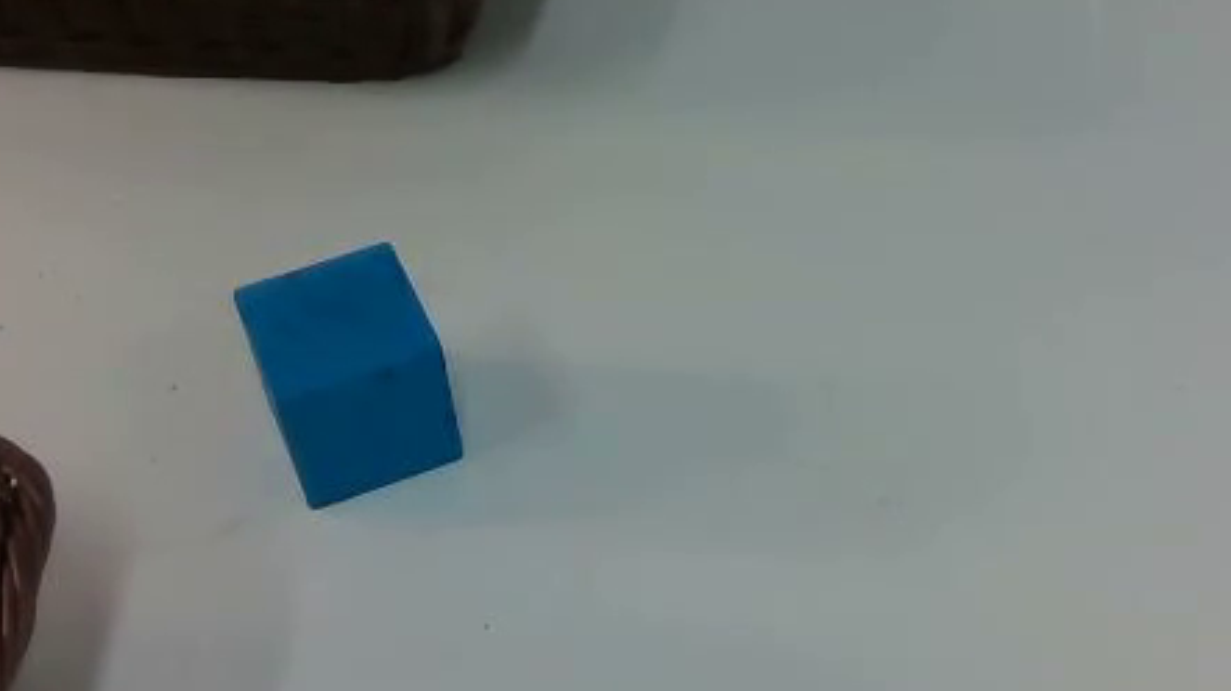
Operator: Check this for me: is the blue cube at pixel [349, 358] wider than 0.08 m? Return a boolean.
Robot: False
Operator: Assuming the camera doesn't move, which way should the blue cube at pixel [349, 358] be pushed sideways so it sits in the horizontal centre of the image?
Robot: Right
